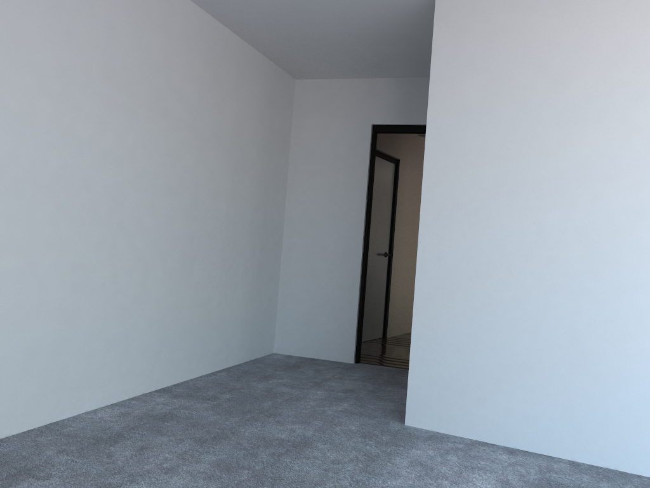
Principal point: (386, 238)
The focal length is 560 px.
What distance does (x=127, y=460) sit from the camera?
93.4 inches

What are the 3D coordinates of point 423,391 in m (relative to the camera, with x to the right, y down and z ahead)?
(0.21, 0.86, 3.14)

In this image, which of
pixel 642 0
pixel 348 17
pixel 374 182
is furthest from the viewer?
pixel 374 182

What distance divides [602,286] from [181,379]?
2740mm

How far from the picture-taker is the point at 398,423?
10.5 ft

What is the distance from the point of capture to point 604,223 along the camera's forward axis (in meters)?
2.80

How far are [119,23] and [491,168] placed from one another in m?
2.17

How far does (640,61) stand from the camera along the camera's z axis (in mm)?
2770

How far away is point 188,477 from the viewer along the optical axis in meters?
2.25

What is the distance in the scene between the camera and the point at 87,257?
2.93 m

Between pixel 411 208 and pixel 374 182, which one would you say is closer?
pixel 374 182

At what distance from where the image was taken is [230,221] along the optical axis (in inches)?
166

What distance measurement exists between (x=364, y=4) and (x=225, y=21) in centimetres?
109

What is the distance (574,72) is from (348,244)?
2.57 metres

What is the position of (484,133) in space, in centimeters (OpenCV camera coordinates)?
(54, -58, 309)

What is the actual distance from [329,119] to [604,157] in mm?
2806

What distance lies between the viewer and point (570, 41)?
2.92 m

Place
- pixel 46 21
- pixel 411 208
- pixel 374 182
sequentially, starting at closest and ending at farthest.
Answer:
pixel 46 21, pixel 374 182, pixel 411 208

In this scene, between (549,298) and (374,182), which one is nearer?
(549,298)

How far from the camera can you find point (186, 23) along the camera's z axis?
11.8 ft

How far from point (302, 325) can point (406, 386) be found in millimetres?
1271

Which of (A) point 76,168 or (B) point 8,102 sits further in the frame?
(A) point 76,168

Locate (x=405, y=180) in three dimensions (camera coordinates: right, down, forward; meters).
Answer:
(0.23, -0.70, 6.74)
